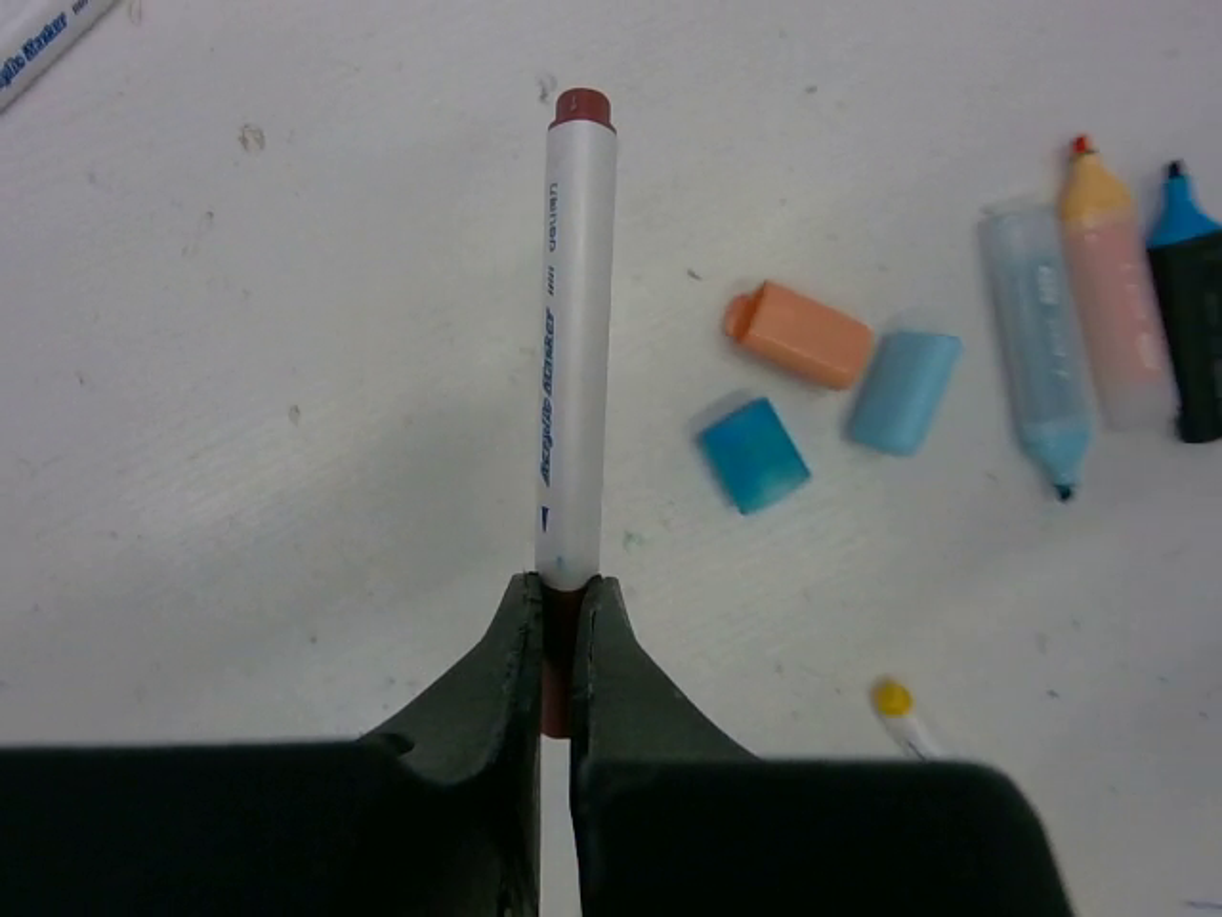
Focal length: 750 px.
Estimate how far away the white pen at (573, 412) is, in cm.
12.7
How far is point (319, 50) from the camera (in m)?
0.221
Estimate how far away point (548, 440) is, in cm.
12.9
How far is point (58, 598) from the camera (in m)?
0.223
